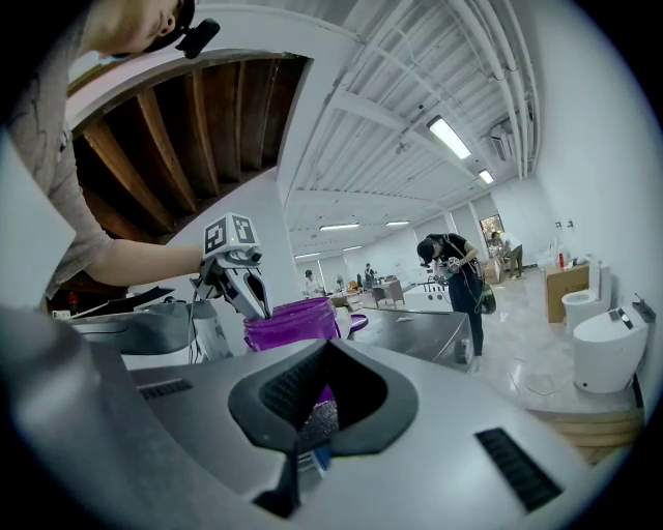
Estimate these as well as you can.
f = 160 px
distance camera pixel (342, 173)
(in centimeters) The camera is 232.3 cm from pixel (342, 173).
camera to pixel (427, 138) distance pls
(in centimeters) The depth is 148.6 cm.
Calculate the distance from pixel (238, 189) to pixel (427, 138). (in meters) Approximately 2.355 m.
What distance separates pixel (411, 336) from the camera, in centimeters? The depth is 35.0 cm.
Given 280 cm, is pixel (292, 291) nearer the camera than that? yep
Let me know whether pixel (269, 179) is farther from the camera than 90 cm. yep
